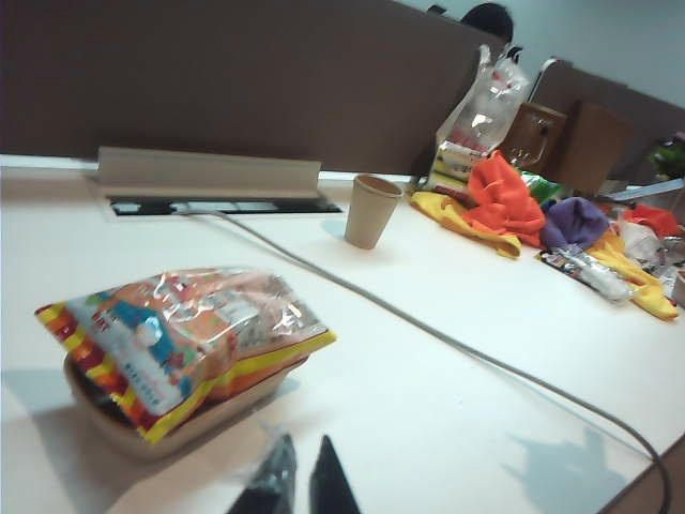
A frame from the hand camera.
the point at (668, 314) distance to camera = 87.1 cm
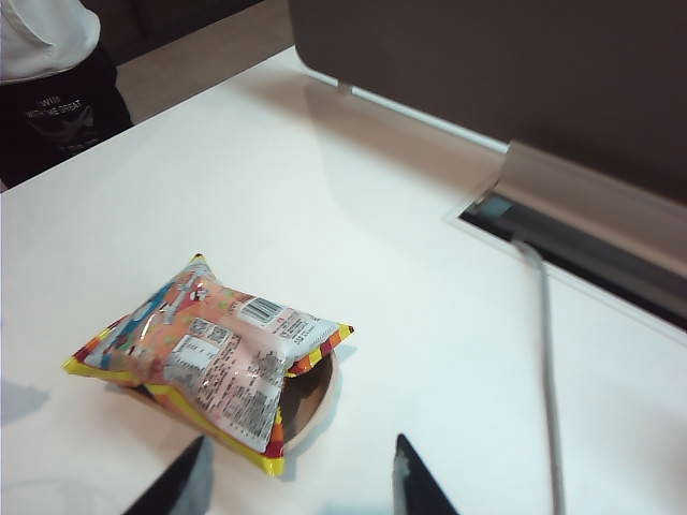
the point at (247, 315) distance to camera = 36.4 cm
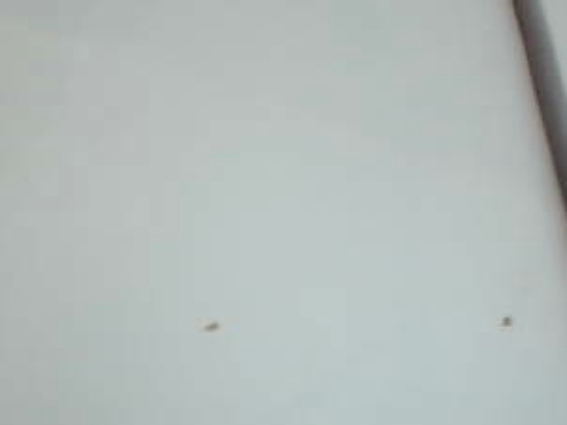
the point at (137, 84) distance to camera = 25.8 cm
